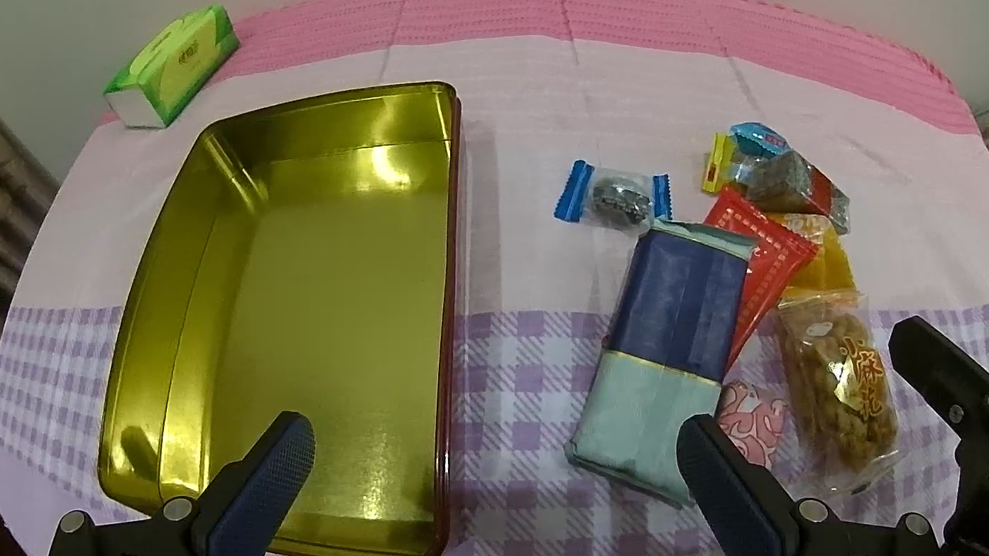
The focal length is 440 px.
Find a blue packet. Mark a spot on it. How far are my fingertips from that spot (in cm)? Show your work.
Where the fingertips would meet: pixel (492, 400), depth ≈ 13.1 cm
Blue packet: pixel (600, 197), depth ≈ 22.5 cm
Ahead = object depth - fingertip depth = 22.5 - 13.1 = 9.4 cm
Right of the fingertips ≈ 5.8 cm
Down from the fingertips ≈ -8.3 cm
Total distance = √(ahead² + right² + down²) = √(9.4² + 5.8² + (-8.3)²) = 13.8 cm
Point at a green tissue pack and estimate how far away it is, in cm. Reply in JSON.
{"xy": [147, 94], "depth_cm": 28.1}
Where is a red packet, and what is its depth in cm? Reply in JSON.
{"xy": [782, 251], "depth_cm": 18.2}
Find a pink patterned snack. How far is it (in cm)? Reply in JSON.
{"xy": [750, 415], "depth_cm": 15.7}
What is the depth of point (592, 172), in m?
0.234
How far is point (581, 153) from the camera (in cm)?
25.7
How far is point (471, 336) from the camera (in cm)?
20.6
